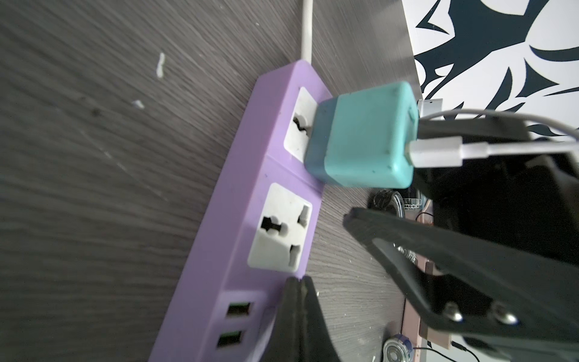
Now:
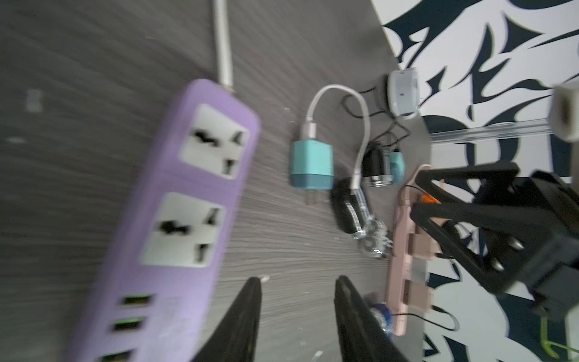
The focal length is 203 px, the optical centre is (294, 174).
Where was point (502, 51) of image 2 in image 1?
[519, 95]
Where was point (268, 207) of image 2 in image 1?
[326, 217]
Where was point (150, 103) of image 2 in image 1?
[250, 88]
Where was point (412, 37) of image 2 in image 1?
[437, 71]
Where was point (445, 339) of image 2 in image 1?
out of view
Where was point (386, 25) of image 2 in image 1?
[415, 56]
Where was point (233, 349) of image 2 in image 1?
on the gripper
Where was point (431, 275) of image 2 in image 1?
hidden
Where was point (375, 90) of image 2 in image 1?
hidden
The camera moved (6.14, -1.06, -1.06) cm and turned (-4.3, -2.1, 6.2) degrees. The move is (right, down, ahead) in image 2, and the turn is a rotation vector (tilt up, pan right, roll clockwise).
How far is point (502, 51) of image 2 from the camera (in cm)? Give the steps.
Same point in image 1: (519, 95)
Lens distortion: small, but non-square pixels can throw off triangulation
Depth by eye ~ 46.3 cm
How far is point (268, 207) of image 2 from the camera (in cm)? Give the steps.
Same point in image 1: (326, 217)
Lens distortion: small
Without the rotation = (326, 217) rotated by (4.3, 2.1, -6.2) degrees = (337, 197)
Shift in x = 337 - 268 = 69 px
Pixels from centre = 337 - 294 = 43 px
Depth = (focal length * move right - pixels from centre * move ahead) / shift = (203 * 6.14 - 43 * (-1.06)) / 69 = (1246.42 - (-45.58)) / 69 = 1292 / 69 = 18.7 cm
